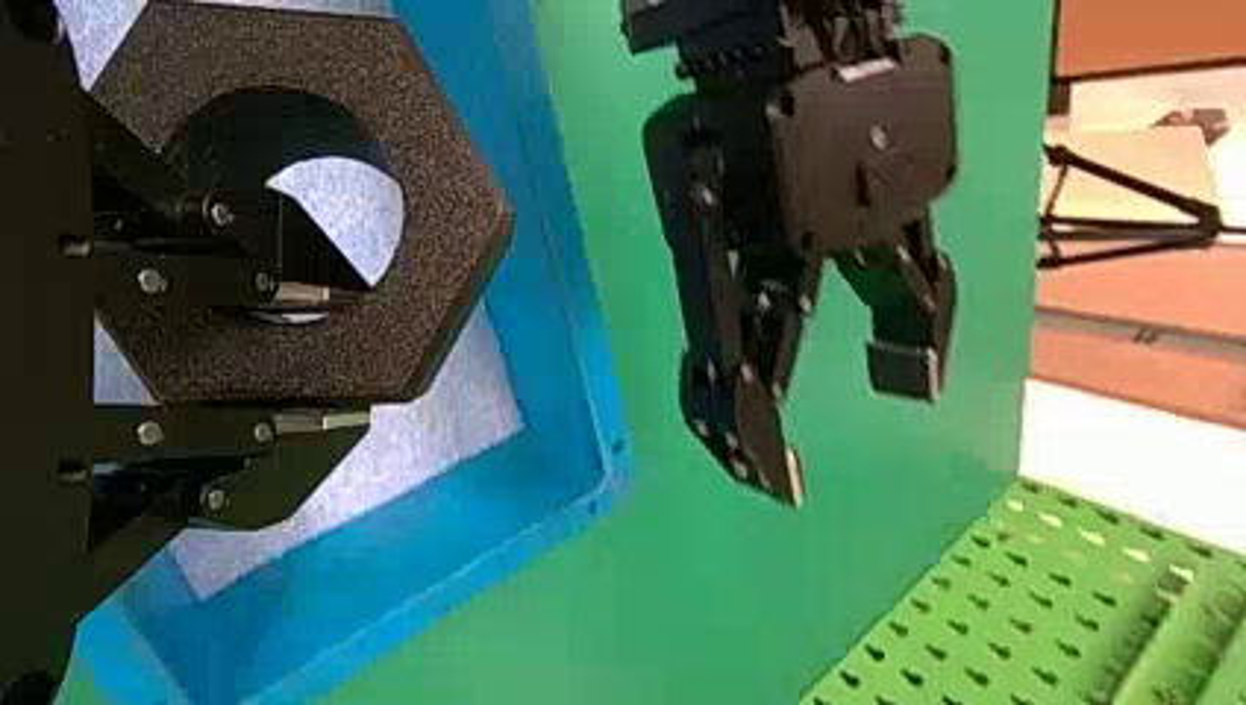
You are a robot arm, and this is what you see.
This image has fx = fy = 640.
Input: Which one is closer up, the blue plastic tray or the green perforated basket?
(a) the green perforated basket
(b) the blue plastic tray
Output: b
